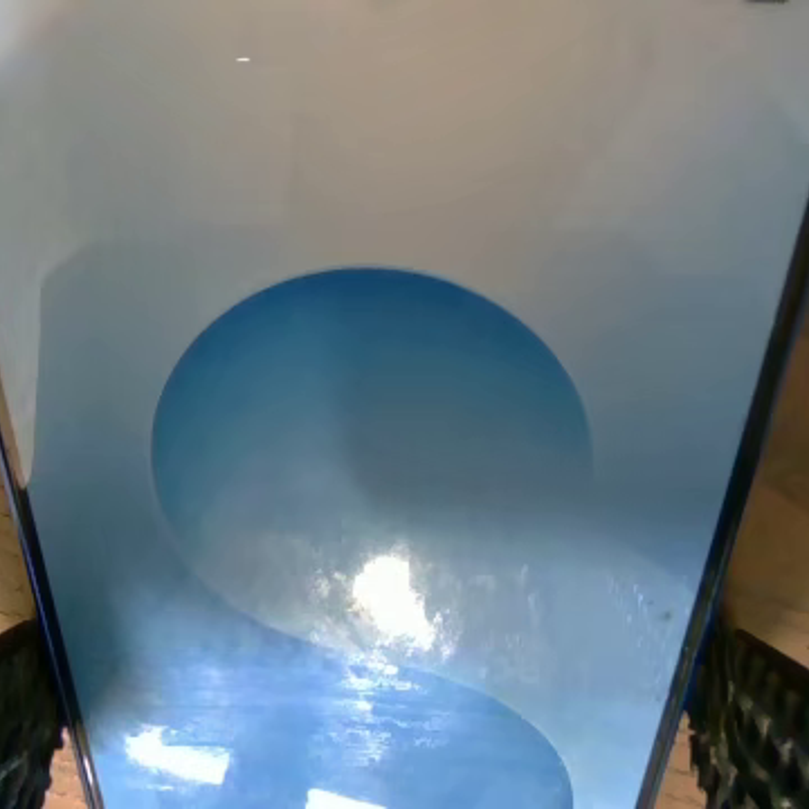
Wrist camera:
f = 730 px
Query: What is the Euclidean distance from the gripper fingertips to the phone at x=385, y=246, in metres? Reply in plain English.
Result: Straight-line range from the fingertips to the phone at x=385, y=246: 0.057 m.
